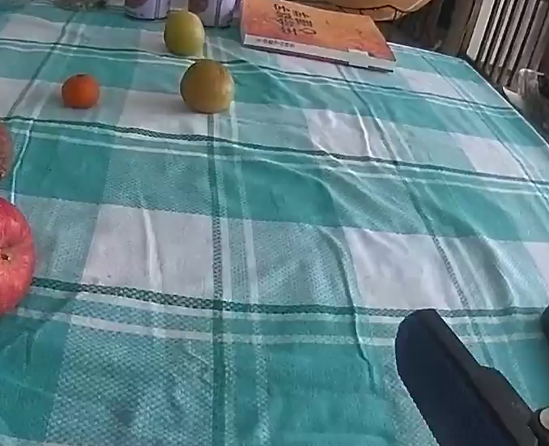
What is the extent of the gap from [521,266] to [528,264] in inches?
0.45

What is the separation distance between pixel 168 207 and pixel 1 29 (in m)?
0.383

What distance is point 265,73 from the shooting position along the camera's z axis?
54.7cm

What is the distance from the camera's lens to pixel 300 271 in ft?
1.065

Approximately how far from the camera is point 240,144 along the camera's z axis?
42.3cm

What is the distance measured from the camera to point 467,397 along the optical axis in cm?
8.4

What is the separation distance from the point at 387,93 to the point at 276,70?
14.0 centimetres

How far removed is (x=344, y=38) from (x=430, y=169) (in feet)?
0.883

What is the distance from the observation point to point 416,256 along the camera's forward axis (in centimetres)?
36.1

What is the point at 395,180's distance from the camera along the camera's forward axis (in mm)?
436

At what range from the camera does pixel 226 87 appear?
43.4 cm

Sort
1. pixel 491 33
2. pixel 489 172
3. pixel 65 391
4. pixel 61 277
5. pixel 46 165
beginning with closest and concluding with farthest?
pixel 65 391
pixel 61 277
pixel 46 165
pixel 489 172
pixel 491 33

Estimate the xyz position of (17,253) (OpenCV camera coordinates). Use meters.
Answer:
(-0.130, 0.018, 0.231)

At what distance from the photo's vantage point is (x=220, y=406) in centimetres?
23.7

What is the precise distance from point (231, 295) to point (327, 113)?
0.269m

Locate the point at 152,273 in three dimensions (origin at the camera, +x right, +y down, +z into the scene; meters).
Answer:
(-0.072, 0.031, 0.291)

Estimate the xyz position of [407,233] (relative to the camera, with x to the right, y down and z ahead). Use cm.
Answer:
(10.5, 1.0, 38.2)

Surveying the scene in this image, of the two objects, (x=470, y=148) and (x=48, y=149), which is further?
(x=470, y=148)

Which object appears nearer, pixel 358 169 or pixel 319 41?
pixel 358 169

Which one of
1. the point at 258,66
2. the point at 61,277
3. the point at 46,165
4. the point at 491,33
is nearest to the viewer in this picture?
the point at 61,277

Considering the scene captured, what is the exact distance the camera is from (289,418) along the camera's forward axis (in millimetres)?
241

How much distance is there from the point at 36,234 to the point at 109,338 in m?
0.091

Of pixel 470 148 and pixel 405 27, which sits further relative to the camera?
pixel 405 27
